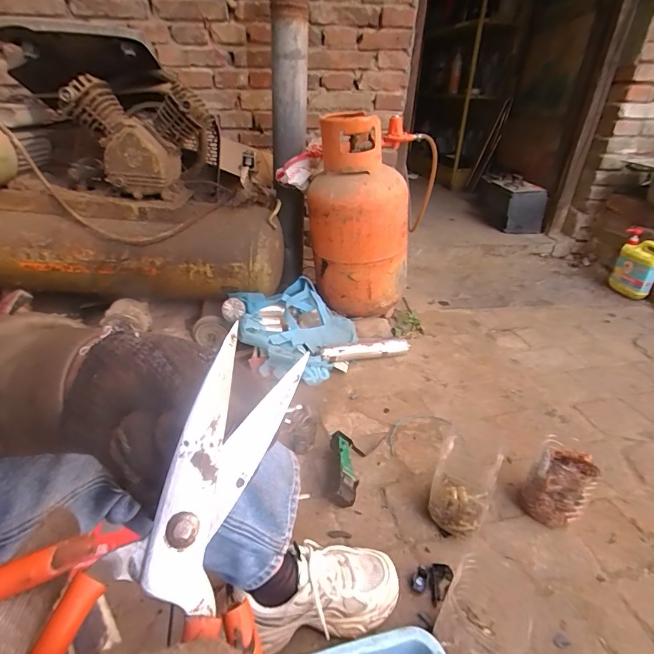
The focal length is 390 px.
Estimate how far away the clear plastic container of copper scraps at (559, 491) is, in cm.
70.8
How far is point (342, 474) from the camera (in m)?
0.76
